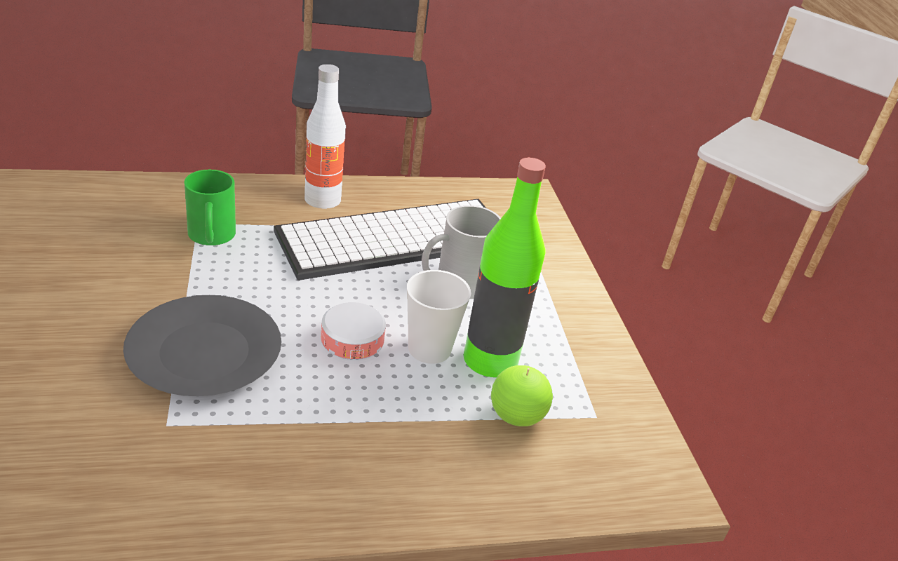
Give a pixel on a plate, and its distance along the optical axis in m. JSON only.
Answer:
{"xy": [202, 345], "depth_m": 1.088}

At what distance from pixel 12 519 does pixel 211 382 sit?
26.0 centimetres

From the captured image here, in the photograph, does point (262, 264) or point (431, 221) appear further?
point (431, 221)

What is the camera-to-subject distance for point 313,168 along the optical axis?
1345 mm

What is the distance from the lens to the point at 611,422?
3.537 feet

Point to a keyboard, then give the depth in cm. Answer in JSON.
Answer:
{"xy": [363, 240], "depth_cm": 130.0}

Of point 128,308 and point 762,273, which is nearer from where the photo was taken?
point 128,308

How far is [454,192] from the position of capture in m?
1.48

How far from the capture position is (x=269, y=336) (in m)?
1.10

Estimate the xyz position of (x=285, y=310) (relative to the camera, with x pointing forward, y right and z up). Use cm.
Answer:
(117.0, -22.6, -4.1)

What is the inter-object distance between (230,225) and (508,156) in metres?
2.30

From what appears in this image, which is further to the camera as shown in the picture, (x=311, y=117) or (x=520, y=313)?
(x=311, y=117)

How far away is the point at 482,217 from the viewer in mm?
1249

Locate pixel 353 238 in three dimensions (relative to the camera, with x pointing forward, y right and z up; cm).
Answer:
(129.9, -14.6, 6.4)

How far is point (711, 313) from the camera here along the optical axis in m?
2.77

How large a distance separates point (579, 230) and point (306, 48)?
115.7cm

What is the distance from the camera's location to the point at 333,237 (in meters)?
1.29

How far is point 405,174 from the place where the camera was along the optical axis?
322.8cm

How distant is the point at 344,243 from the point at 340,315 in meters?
0.19
